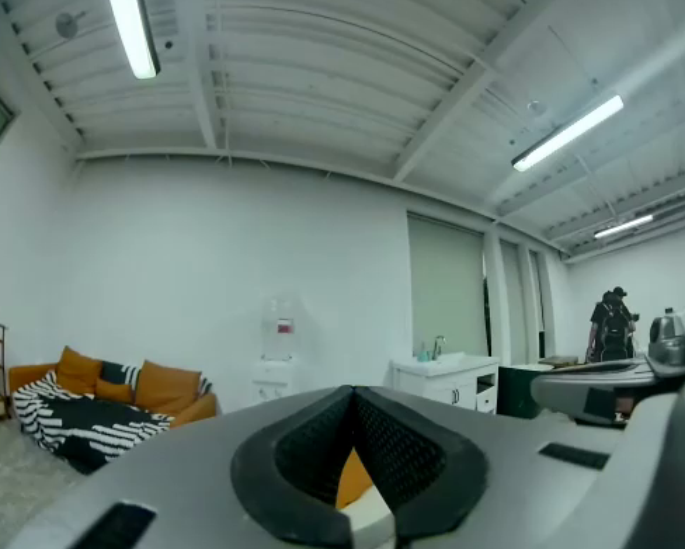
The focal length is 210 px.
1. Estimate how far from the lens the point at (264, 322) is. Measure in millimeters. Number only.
1420
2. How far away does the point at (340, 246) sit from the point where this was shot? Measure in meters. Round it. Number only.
2.02
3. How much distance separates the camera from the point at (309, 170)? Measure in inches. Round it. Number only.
84
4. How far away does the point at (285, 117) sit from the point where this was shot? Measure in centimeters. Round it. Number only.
164
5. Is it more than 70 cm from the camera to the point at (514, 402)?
Yes.
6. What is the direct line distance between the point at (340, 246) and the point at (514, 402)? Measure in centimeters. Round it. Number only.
259
